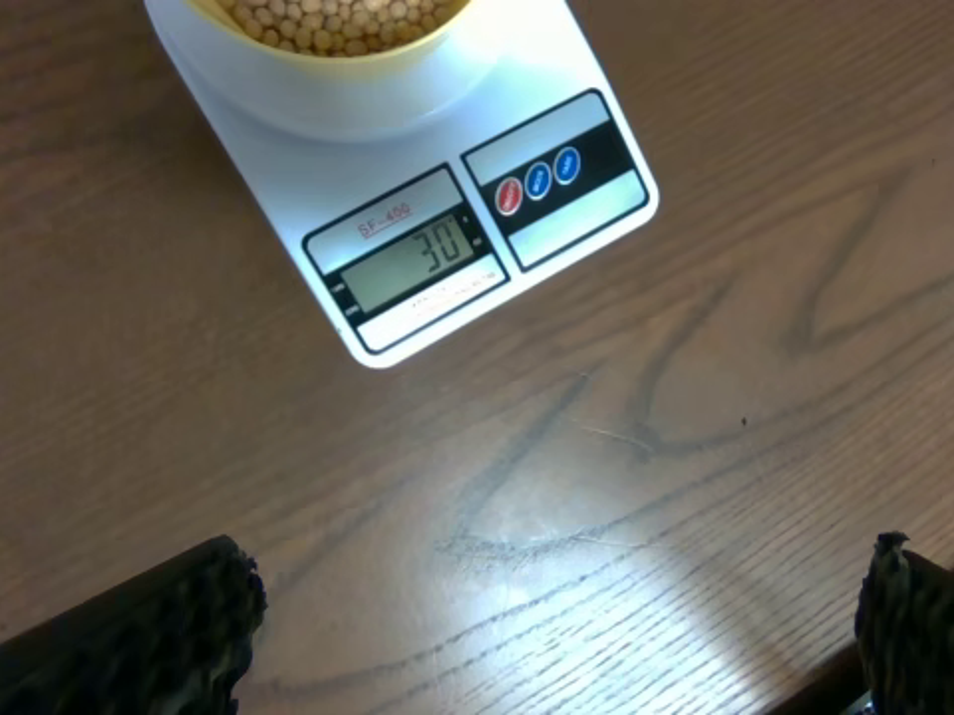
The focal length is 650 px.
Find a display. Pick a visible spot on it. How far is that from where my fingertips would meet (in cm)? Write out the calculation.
Where the fingertips would meet: pixel (559, 586), depth: about 9.5 cm
Display: pixel (434, 249), depth: about 27.0 cm
Ahead = object depth - fingertip depth = 27.0 - 9.5 = 17.5 cm
Right of the fingertips: about -5.4 cm
Down from the fingertips: about -7.9 cm
Straight-line distance = sqrt(ahead^2 + right^2 + down^2) = sqrt(17.5^2 + (-5.4)^2 + (-7.9)^2) = 19.9 cm
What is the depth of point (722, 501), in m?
0.32
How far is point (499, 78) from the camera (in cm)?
26.8
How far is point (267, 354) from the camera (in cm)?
27.5
